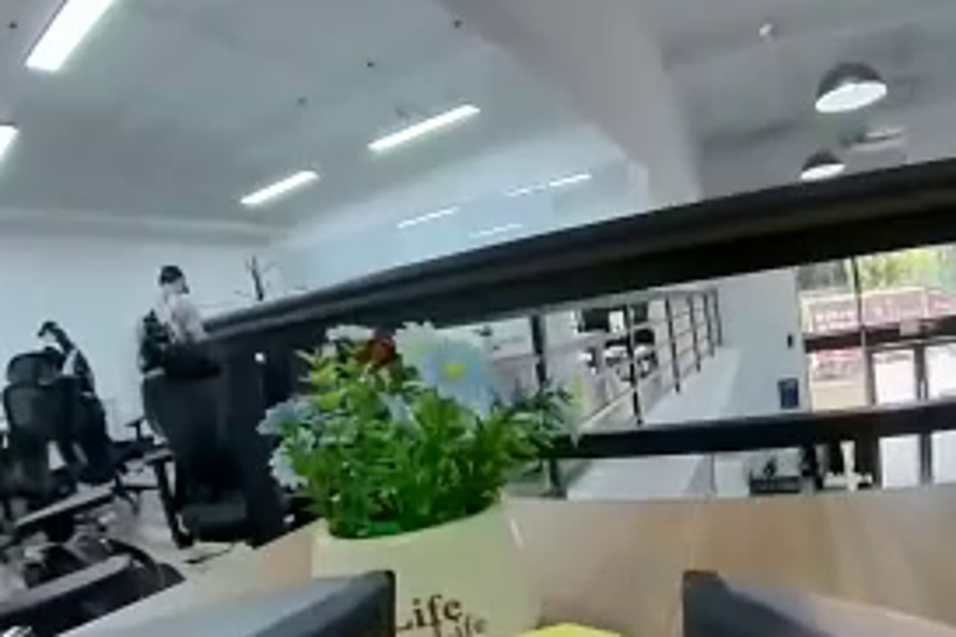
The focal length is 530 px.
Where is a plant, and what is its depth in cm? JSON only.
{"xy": [407, 435], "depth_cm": 25.4}
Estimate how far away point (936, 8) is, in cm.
382.7
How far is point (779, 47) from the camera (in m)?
4.628
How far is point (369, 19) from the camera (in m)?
3.673
